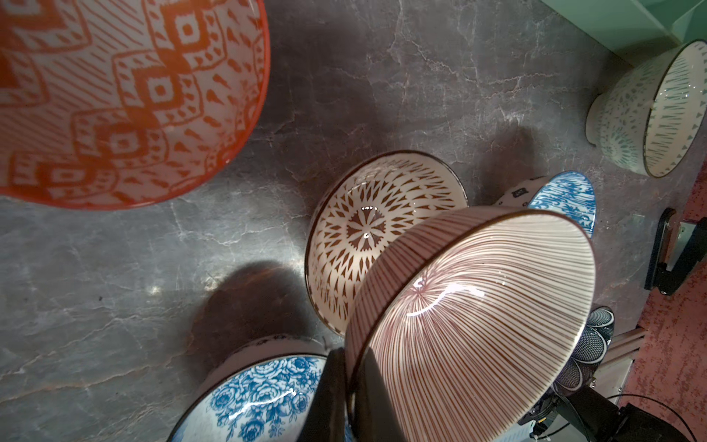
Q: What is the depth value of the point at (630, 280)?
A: That's 44 centimetres.
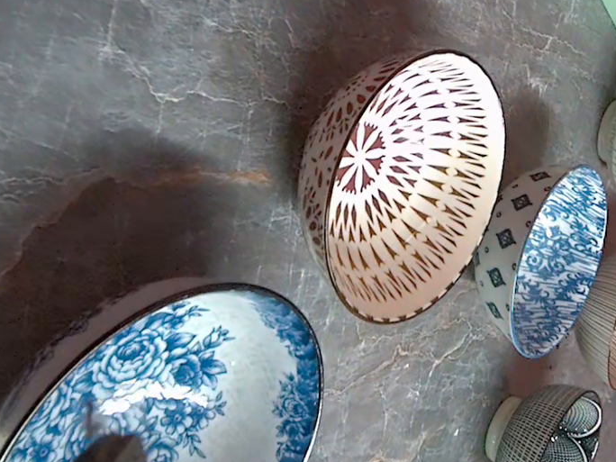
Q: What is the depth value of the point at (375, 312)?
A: That's 27 centimetres.
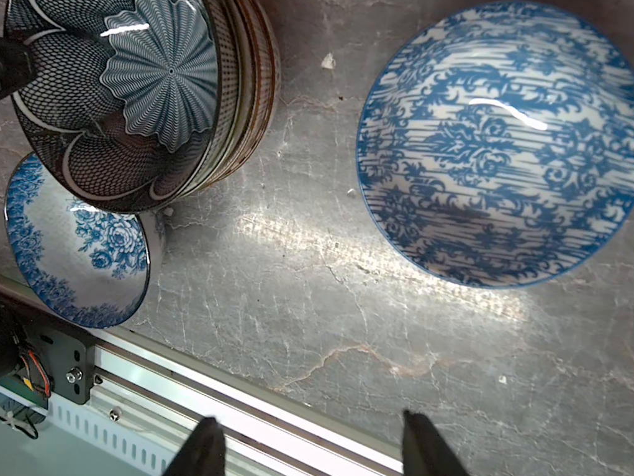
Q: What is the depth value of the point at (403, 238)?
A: That's 21 centimetres.
